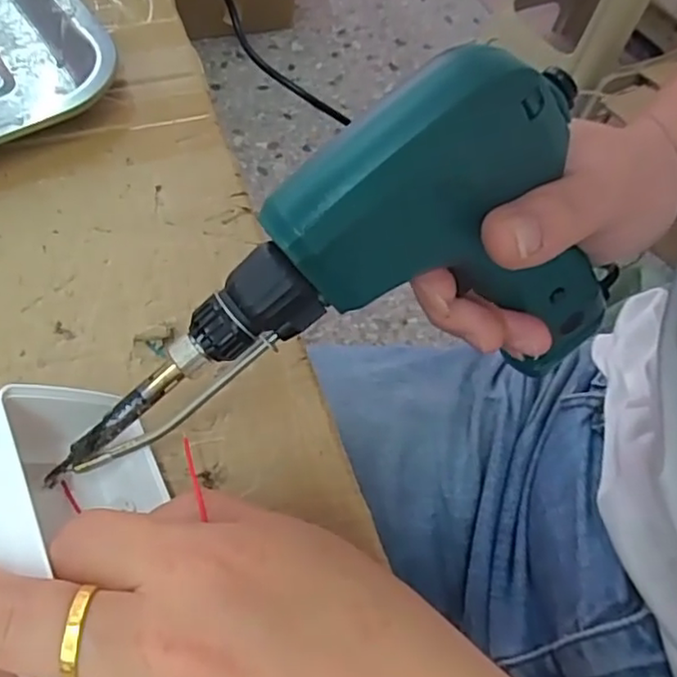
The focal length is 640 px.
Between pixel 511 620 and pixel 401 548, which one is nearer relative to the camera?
pixel 511 620

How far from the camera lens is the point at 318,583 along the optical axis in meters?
0.15

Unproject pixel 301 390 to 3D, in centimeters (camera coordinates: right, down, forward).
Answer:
(-1.6, 1.9, 24.0)

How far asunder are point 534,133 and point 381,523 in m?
0.27

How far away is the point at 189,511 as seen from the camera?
0.584 ft

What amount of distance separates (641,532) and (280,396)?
17.4 cm

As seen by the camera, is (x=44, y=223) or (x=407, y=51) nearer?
(x=44, y=223)

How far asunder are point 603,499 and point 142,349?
0.22 meters

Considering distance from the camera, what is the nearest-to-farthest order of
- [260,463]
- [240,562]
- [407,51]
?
[240,562]
[260,463]
[407,51]

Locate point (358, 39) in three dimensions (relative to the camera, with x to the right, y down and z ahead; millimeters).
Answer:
(40, -815, 1730)

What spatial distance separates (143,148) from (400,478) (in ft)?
0.81

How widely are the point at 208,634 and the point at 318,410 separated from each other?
4.40 inches

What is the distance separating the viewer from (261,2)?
163.9cm

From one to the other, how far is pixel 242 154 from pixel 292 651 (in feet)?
4.53

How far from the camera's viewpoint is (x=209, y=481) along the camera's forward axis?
0.22 m

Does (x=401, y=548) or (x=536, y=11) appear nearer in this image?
(x=401, y=548)

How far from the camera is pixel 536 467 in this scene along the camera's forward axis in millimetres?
391

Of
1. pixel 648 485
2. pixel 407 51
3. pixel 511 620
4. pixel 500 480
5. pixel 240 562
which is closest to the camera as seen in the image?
pixel 240 562

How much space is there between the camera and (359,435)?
1.344 ft

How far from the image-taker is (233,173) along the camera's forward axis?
0.954ft

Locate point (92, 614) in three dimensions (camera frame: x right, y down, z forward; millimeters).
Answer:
(-53, 59, 131)

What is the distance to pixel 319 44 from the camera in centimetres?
171.6

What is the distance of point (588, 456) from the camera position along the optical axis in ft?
1.16
